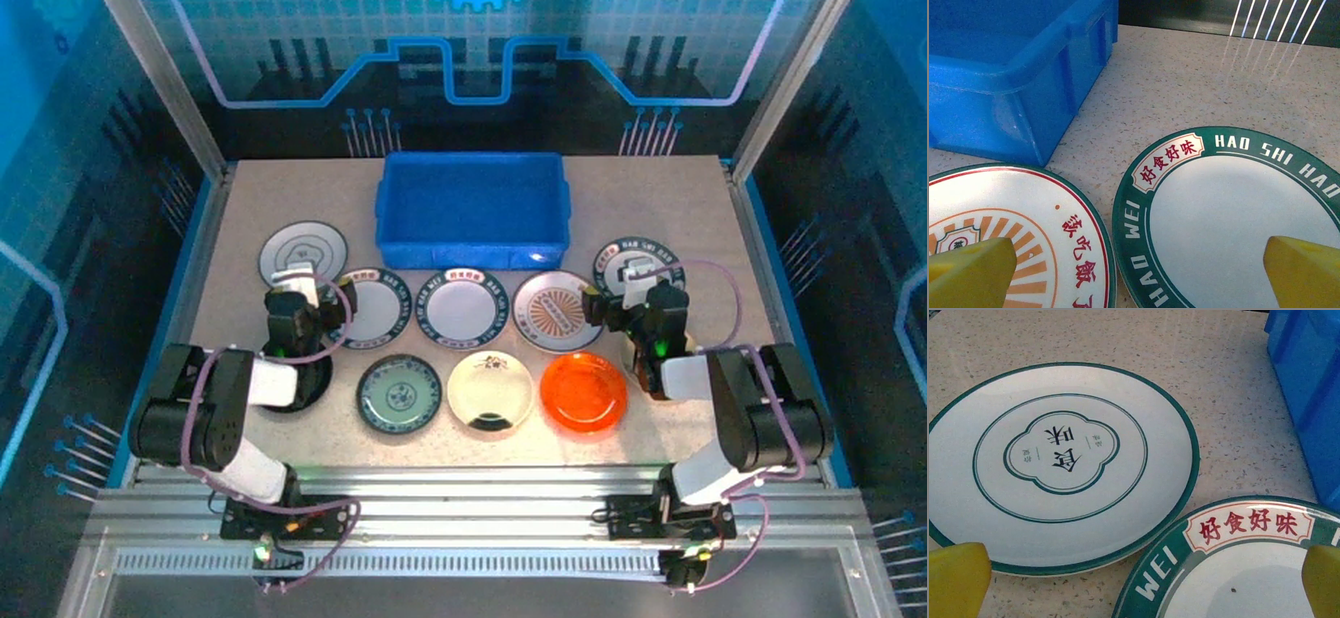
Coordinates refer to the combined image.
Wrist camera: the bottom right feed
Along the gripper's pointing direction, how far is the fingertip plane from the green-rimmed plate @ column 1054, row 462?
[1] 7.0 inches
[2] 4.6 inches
2

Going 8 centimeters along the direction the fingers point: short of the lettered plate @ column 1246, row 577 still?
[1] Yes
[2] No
2

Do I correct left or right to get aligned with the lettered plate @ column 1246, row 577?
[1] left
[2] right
2

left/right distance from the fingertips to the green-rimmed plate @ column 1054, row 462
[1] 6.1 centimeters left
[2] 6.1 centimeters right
1

